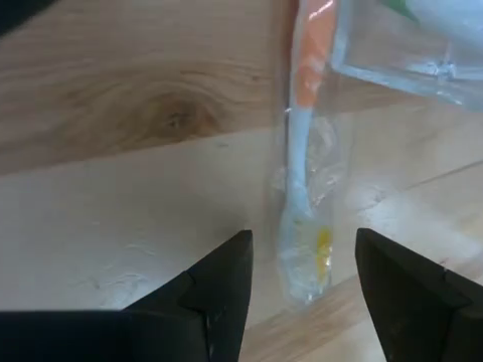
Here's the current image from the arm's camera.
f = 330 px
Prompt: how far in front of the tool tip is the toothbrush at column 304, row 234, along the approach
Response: Roughly 2 centimetres.

